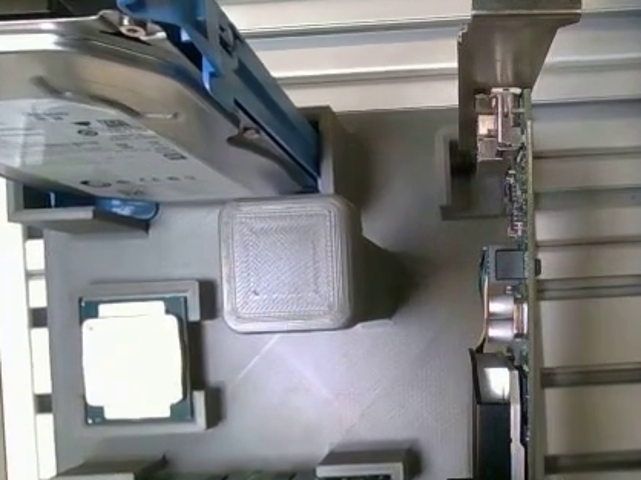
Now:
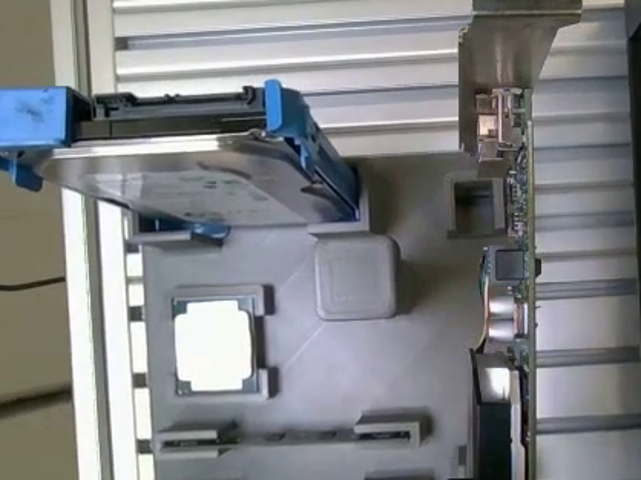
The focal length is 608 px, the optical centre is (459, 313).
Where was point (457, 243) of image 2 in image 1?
[454, 226]
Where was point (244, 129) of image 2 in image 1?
[91, 11]
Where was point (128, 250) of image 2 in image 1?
[28, 236]
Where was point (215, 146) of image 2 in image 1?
[51, 44]
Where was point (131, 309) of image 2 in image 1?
[32, 311]
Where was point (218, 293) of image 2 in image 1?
[141, 291]
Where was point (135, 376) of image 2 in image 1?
[38, 398]
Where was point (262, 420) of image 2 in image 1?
[200, 457]
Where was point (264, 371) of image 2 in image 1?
[201, 394]
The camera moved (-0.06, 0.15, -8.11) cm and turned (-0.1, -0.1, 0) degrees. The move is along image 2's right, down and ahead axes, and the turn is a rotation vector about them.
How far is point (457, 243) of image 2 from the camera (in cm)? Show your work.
Match in image 1: (454, 226)
Lens distortion: small
With the camera's turn undone = (454, 226) rotated by (0.1, 0.1, 0) degrees = (455, 225)
Shift in y = 225 − 243 = -18 px
Pixels from centre = 225 − 313 = -88 px
Depth = (focal length × move down − pixels from centre × move ahead) ÷ shift = (608 × 0.15 − (-88) × (-8.11)) ÷ (-18) = (91.2 − 713.68) ÷ (-18) = -622.48 ÷ (-18) = 34.6 cm
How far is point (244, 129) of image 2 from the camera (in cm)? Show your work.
Match in image 1: (91, 11)
Lens distortion: small
With the camera's turn undone = (91, 11) rotated by (0.1, 0.1, 0) degrees = (92, 10)
Shift in x = 92 − 244 = -152 px
Pixels from centre = 92 − 459 = -367 px
Depth = (focal length × move right − pixels from centre × move ahead) ÷ shift = (608 × (-0.06) − (-367) × (-8.11)) ÷ (-152) = (-36.48 − 2976.37) ÷ (-152) = -3012.85 ÷ (-152) = 19.8 cm
